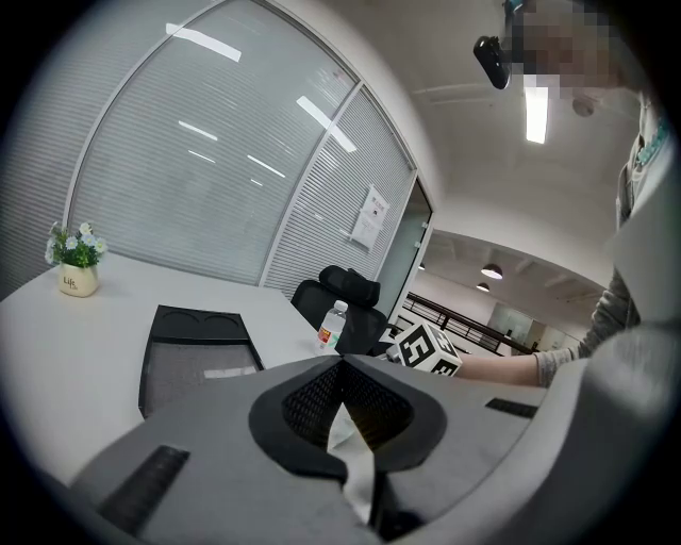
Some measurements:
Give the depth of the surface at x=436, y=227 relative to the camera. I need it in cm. 231.5
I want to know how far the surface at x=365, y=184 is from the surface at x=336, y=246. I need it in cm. 56.0
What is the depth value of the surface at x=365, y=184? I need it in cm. 119.0
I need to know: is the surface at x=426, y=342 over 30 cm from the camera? no
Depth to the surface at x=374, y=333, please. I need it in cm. 70.4
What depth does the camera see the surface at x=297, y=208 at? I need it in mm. 906
